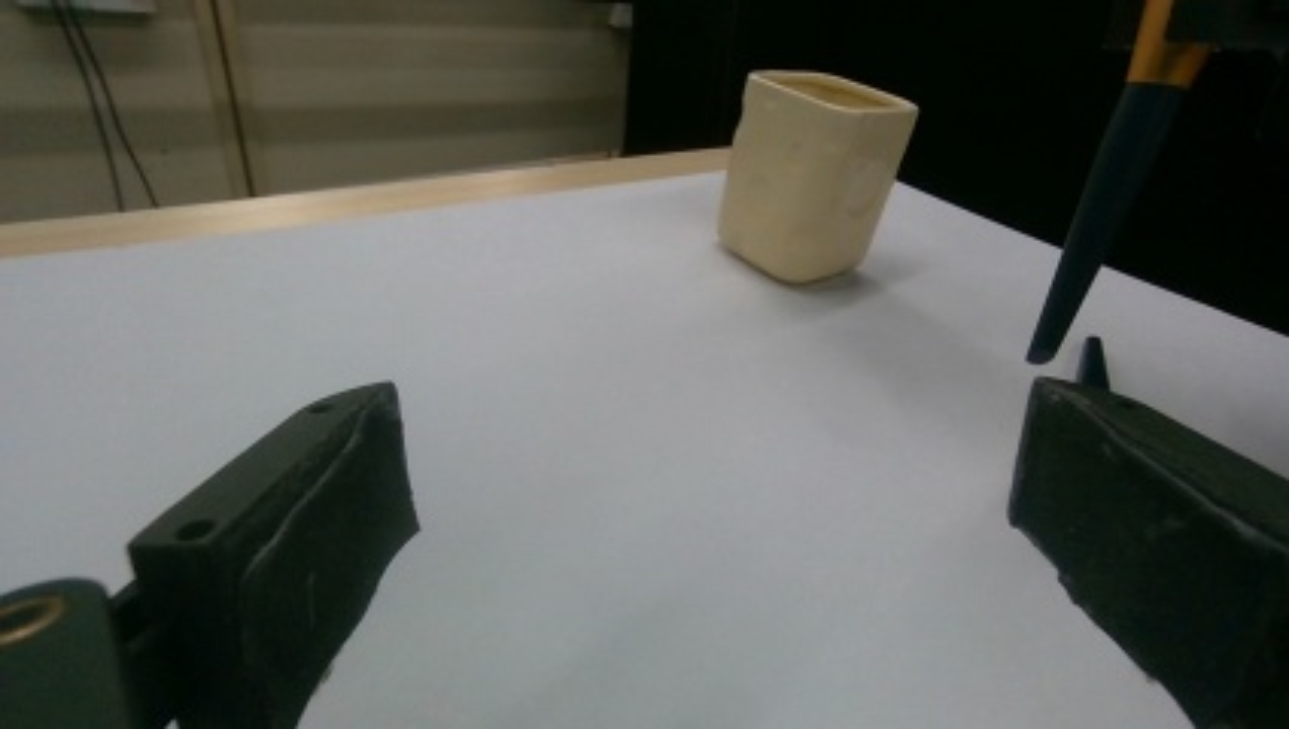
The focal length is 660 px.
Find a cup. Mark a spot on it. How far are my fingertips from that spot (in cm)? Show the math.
Where the fingertips would meet: pixel (701, 409), depth ≈ 11.4 cm
Cup: pixel (825, 129), depth ≈ 35.0 cm
Forward = object depth − fingertip depth = 35.0 − 11.4 = 23.6 cm
Right of the fingertips ≈ 8.6 cm
Down from the fingertips ≈ -13.3 cm
Distance = √(forward² + right² + down²) = √(23.6² + 8.6² + (-13.3)²) = 28.4 cm
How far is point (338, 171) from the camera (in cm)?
144.0
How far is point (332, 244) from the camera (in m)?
0.36
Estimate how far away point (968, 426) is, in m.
0.31
